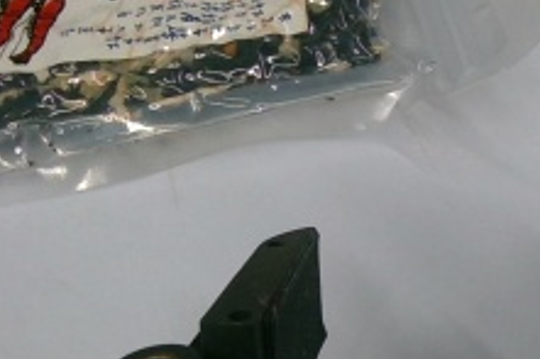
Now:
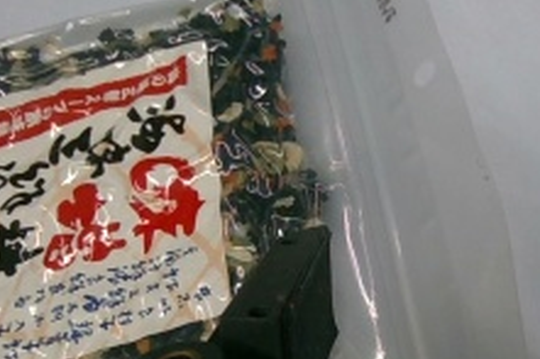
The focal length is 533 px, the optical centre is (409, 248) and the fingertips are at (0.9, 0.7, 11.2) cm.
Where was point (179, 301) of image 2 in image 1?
[263, 22]
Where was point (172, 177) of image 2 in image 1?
out of view
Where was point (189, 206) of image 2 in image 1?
out of view
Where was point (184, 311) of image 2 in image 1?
[267, 27]
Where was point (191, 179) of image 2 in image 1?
out of view
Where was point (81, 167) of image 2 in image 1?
out of view
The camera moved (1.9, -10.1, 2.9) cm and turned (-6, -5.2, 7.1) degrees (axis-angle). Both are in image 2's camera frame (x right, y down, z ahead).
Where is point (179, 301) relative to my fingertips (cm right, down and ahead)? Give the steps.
Match in image 1: (263, 22)
Lens distortion: small
Corrected for the turn = (263, 22) rotated by (6, 5.2, -7.1) degrees = (277, -23)
Disparity in y = -23 - 301 = -324 px
Pixels from centre = -23 - 248 = -271 px
Depth = (focal length * move down - pixels from centre * move ahead) / disparity = (533 * (-10.1) - (-271) * 2.9) / (-324) = (-5383.3 - (-785.9)) / (-324) = -4597.4 / (-324) = 14.2 cm
Right of the camera = (x - centre x) * depth / focal length = (179 - 409) * 14.2 / 533 = -6.1 cm
Down from the camera = (y - centre y) * depth / focal length = (301 - 248) * 14.2 / 533 = 1.4 cm
Offset = (right, down, depth) - fingertips = (-6.1, 1.4, 14.2) - (0.9, 0.7, 11.2) = (-7.0, 0.7, 3.0) cm
If I closed now, would that point be between the fingertips? no
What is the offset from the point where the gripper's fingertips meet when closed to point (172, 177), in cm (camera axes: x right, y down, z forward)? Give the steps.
Match in image 1: out of view, so can't triangulate
Estimated depth: about 15.7 cm
Right of the camera = (x - centre x) * depth / focal length = (172 - 409) * 15.7 / 533 = -7.0 cm
Down from the camera = (y - centre y) * depth / focal length = (177 - 248) * 15.7 / 533 = -2.1 cm
Offset = (right, down, depth) - fingertips = (-7.0, -2.1, 15.7) - (0.9, 0.7, 11.2) = (-7.9, -2.8, 4.5) cm
If I closed now, would that point be between the fingertips? no
